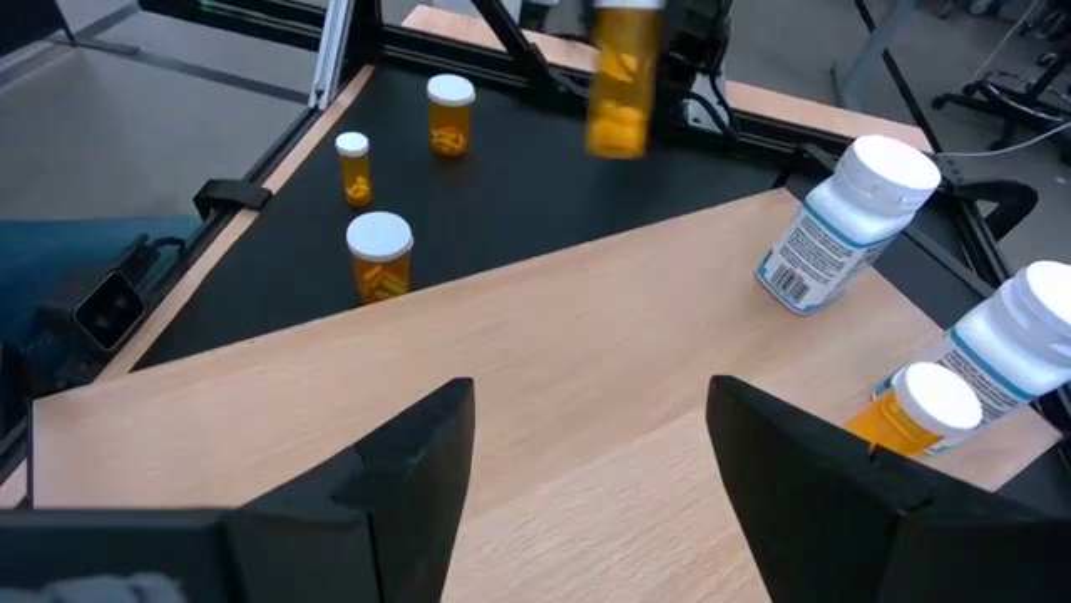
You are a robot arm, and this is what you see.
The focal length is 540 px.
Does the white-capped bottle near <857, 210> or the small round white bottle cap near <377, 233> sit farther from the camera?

the small round white bottle cap

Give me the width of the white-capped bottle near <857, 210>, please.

around 4.2 cm

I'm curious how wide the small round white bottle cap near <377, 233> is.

around 4.5 cm

